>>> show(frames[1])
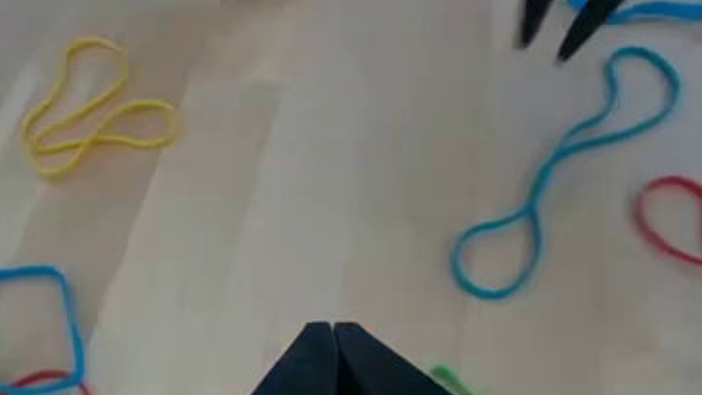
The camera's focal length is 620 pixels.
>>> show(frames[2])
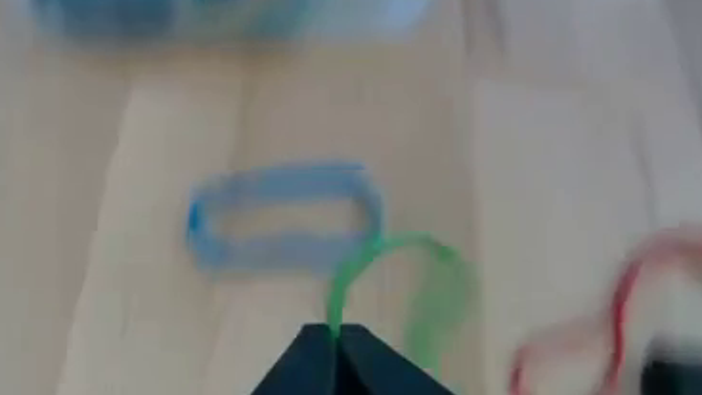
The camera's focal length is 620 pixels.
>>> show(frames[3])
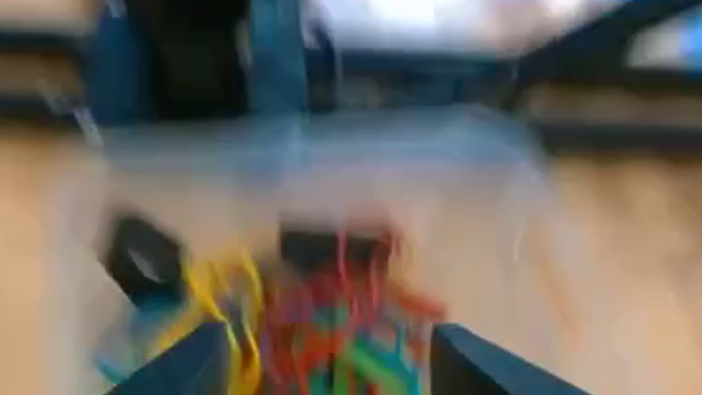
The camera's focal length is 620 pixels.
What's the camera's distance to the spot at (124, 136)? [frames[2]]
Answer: 24cm
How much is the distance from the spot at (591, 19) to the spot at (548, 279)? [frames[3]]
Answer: 12cm
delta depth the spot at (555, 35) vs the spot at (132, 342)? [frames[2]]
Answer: 10cm
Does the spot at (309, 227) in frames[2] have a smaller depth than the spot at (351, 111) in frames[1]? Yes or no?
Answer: yes
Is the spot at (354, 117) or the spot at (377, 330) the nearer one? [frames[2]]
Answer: the spot at (377, 330)
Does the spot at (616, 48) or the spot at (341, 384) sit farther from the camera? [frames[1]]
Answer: the spot at (616, 48)
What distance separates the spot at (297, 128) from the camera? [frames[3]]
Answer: 32cm
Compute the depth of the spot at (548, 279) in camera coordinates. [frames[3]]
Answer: 32cm
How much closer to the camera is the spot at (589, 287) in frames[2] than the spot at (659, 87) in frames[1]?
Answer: 6cm
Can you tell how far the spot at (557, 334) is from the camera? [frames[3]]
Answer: 30cm
